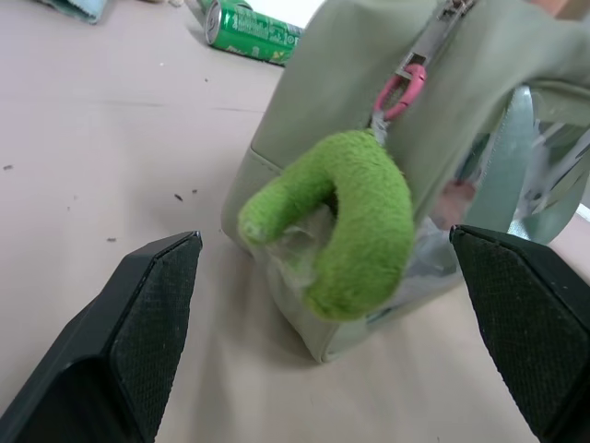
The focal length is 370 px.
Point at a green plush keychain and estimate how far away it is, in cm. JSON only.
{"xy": [359, 268], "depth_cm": 9.0}
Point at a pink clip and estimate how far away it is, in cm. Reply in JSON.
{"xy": [417, 69], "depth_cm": 11.7}
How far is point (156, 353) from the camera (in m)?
0.071
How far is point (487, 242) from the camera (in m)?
0.086
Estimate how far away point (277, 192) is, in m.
0.110
